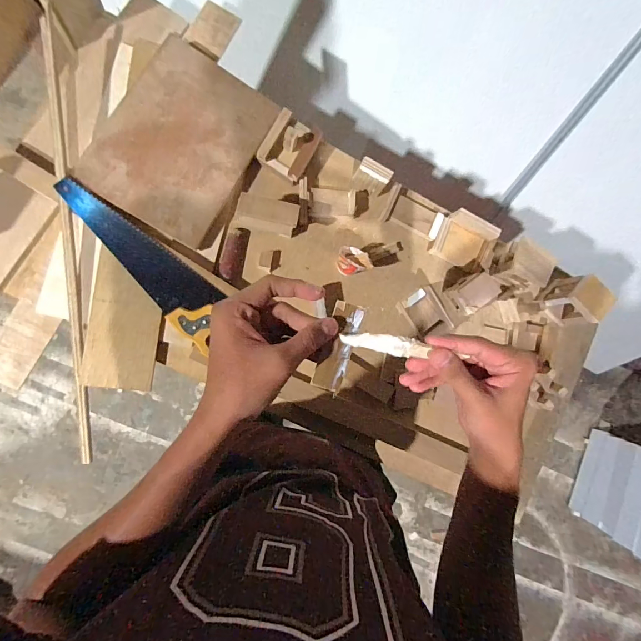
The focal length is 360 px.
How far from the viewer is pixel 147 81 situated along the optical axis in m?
0.641

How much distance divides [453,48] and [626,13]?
38.5 cm

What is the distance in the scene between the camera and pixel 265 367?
11.02 inches

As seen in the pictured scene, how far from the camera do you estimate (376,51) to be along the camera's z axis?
3.464 ft

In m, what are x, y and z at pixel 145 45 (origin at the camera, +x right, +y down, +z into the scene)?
(-0.313, -0.493, 0.655)

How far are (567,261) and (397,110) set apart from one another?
0.813 metres

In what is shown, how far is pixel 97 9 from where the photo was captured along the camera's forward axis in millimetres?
656

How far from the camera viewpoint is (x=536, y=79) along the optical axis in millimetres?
999

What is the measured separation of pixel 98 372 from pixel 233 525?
42.7 cm

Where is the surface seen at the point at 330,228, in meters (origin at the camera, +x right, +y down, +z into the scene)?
(0.019, -0.184, 0.727)

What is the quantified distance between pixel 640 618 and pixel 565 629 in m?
0.385

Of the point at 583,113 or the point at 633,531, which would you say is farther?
the point at 633,531

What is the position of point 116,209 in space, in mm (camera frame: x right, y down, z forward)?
(-347, -189, 621)

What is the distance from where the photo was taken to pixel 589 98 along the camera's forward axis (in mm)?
961

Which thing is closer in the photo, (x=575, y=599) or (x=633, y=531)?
(x=633, y=531)

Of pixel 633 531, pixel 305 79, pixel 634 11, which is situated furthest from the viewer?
pixel 633 531

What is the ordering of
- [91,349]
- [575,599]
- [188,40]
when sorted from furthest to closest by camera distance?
[575,599]
[188,40]
[91,349]

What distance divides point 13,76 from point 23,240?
45.59 inches

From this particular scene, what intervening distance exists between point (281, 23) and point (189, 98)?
0.590 meters

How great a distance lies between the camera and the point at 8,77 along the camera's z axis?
129.3 cm

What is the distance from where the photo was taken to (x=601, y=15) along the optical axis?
33.98 inches

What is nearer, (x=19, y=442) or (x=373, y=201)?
(x=373, y=201)

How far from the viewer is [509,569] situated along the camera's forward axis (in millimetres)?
354
